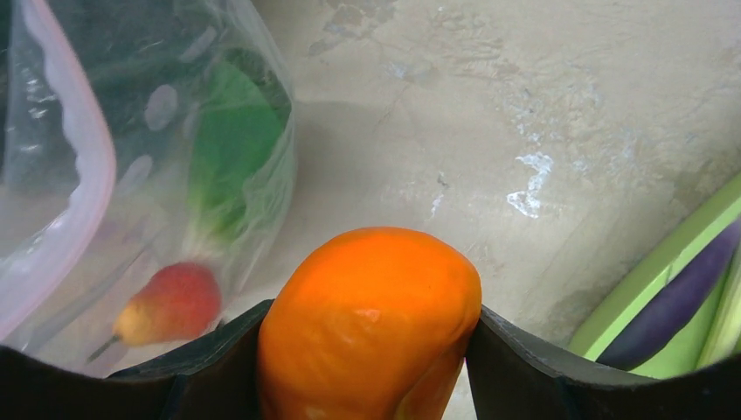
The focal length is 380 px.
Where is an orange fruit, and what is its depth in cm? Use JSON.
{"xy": [371, 318], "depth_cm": 9.3}
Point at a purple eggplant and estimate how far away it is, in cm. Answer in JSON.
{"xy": [665, 315], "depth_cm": 29.6}
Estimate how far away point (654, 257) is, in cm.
30.7
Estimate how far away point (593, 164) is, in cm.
34.5
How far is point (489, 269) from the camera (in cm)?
35.5
